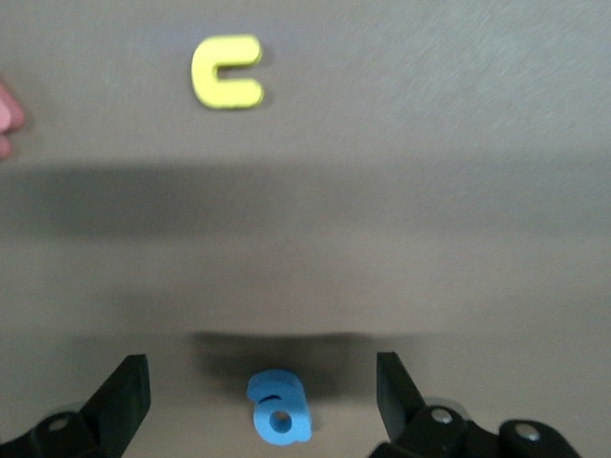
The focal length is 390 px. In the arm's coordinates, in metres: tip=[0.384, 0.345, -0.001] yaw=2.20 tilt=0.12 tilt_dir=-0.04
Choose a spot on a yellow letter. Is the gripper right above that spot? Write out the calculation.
Yellow letter: at (228, 51)
Spot straight below the gripper: (265, 351)
Error right in the picture ~ -0.010 m
Error up in the picture ~ 0.121 m
Picture right, in the arm's axes = (cos(yaw), sin(yaw)) = (cos(2.20), sin(2.20)) = (-0.589, 0.808)
Picture up, in the arm's axes = (-sin(yaw), cos(yaw)) = (-0.808, -0.589)
Move = error right * picture right + error up * picture up = -0.010 * (-0.589, 0.808) + 0.121 * (-0.808, -0.589) = (-0.092, -0.079) m
Goal = tip + move = (0.384, 0.345) + (-0.092, -0.079) = (0.292, 0.266) m
Length of the move = sqrt((-0.092)**2 + (-0.079)**2) = 0.121 m
Lined up (within 0.02 m)? 0.121 >= 0.02, so no
